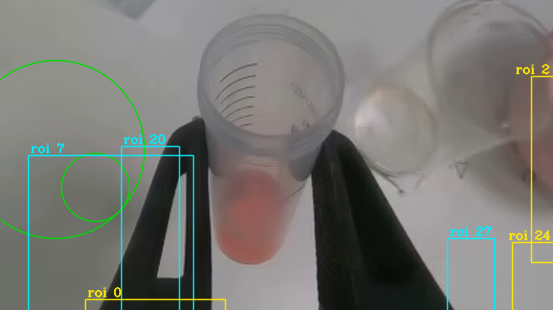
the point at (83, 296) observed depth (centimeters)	25.6
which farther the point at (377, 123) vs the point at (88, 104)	point at (377, 123)
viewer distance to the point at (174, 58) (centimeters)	31.2
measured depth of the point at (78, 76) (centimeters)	29.1
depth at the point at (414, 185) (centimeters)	33.1
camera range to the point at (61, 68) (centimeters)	29.0
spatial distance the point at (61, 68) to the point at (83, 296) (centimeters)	15.2
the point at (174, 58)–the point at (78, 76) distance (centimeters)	6.7
